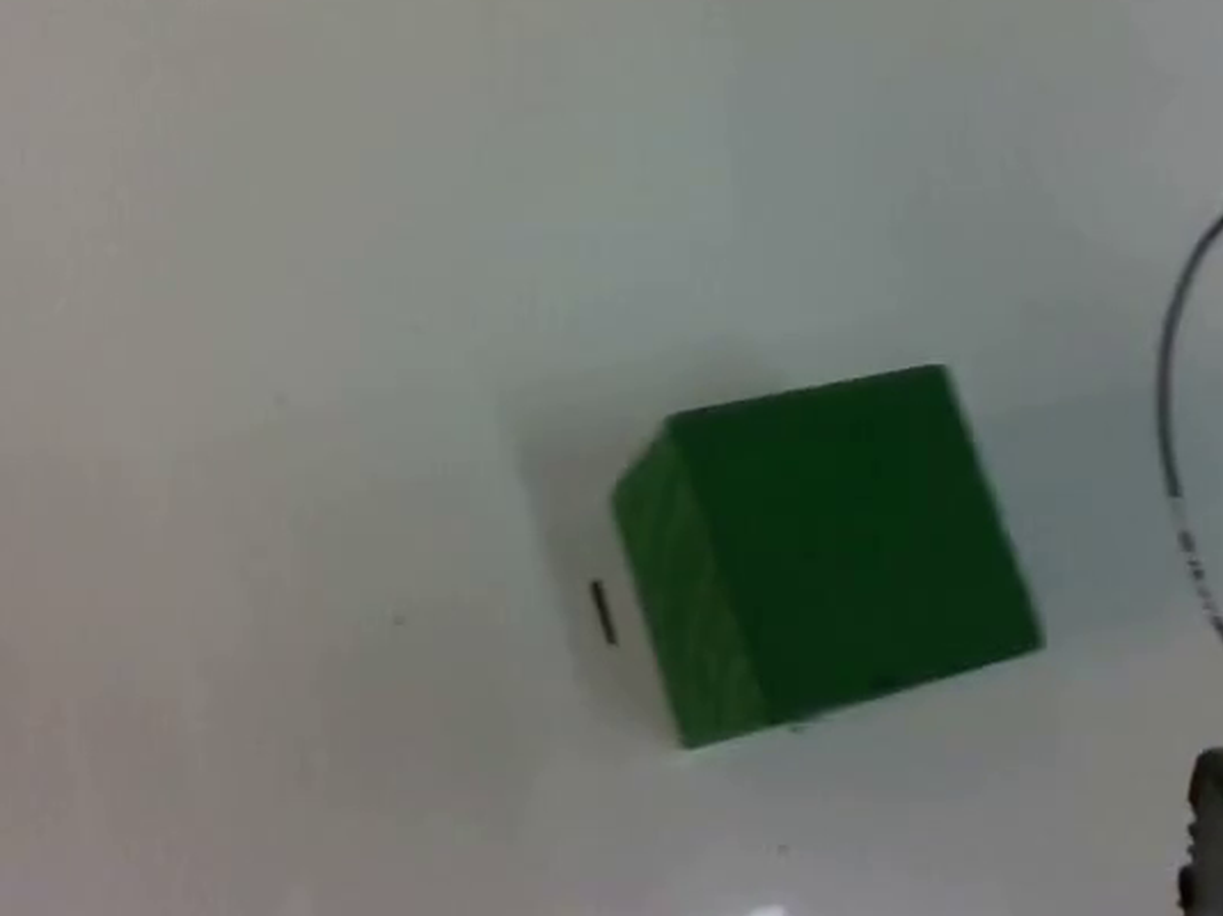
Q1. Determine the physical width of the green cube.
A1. About 6.4 centimeters

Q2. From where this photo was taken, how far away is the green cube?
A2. About 21.4 centimeters

